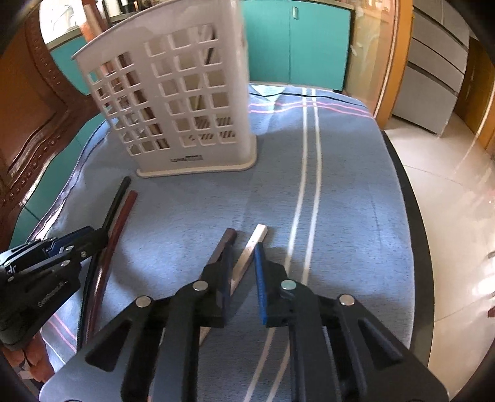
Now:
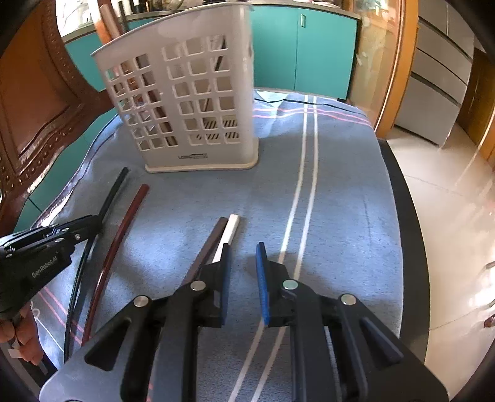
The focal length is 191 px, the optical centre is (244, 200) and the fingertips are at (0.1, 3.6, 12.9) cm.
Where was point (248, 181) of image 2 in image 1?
[247, 183]
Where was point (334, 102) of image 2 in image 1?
[333, 93]
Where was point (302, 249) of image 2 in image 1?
[309, 257]
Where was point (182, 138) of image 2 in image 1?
[173, 140]
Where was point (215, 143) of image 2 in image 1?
[209, 144]
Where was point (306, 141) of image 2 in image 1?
[307, 137]
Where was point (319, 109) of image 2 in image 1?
[318, 102]
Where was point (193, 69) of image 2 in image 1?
[180, 65]
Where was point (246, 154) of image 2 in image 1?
[243, 153]
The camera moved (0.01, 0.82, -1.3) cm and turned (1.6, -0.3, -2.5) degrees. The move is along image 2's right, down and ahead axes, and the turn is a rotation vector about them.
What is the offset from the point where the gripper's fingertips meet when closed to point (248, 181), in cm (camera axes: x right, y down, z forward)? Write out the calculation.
Same point in image 1: (247, 183)
Lens distortion: small
With the camera's turn undone = (247, 183) rotated by (-1.6, 0.3, 2.5) degrees = (249, 189)
Parallax in y = 189 − 181 = 8 px, too small to triangulate
Depth by eye ≈ 18.0 cm
Right of the camera = (x − centre x) × depth ÷ focal length = (248 − 244) × 18.0 ÷ 191 = 0.4 cm
Down from the camera = (y − centre y) × depth ÷ focal length = (181 − 200) × 18.0 ÷ 191 = -1.8 cm
Offset = (right, down, depth) − fingertips = (0.4, -1.8, 18.0) − (0.1, 3.6, 12.9) = (0.3, -5.4, 5.1) cm
Is that point where the fingertips would close? no
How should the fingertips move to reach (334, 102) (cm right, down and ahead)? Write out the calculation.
Same point in image 1: (333, 93)
Lens distortion: too large to triangulate
Depth by eye ≈ 24.7 cm
Right of the camera ≈ 14.2 cm
Down from the camera ≈ -15.6 cm
Offset = (right, down, depth) − fingertips = (14.2, -15.6, 24.7) − (0.1, 3.6, 12.9) = (14.1, -19.2, 11.8) cm
Is that point where the fingertips would close? no
